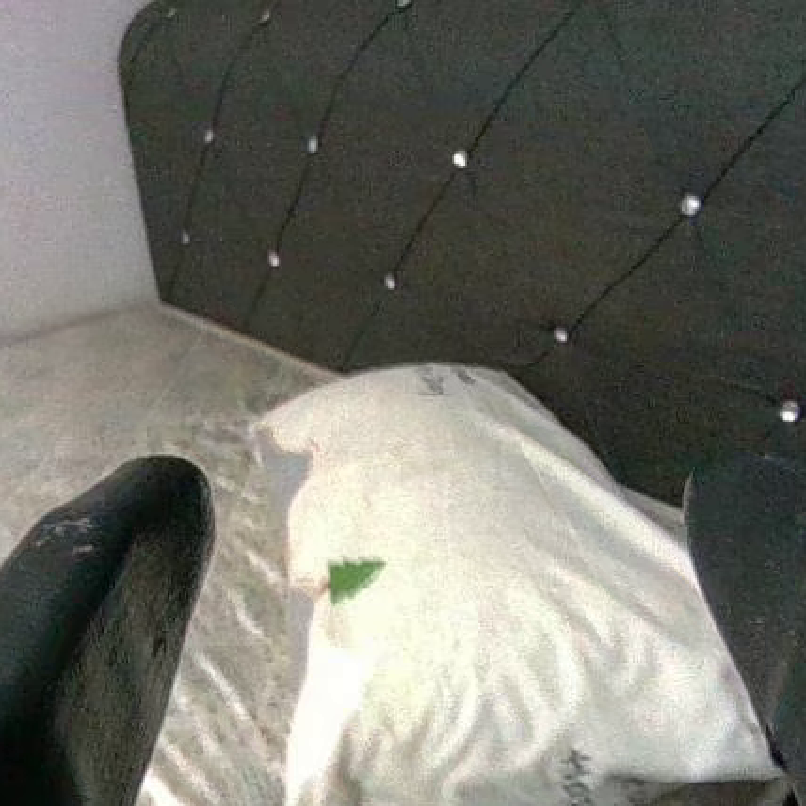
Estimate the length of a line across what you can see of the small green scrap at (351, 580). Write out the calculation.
Actual span ≈ 3.5 cm
Edge pixels: (328, 583), (373, 579)
Span in pixels = √((373 - 328)² + (583 - 579)²) = 45 px
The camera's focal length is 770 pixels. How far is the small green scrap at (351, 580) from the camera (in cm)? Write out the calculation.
Depth = focal length × actual span / span in pixels = 770 × 3.5 / 45 = 59.9 cm
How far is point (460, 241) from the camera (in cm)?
93.6
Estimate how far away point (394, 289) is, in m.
1.045
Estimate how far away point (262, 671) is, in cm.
67.5
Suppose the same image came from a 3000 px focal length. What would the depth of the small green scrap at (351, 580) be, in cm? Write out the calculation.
Depth = focal length × actual span / span in pixels = 3000 × 3.5 / 45 = 233.3 cm
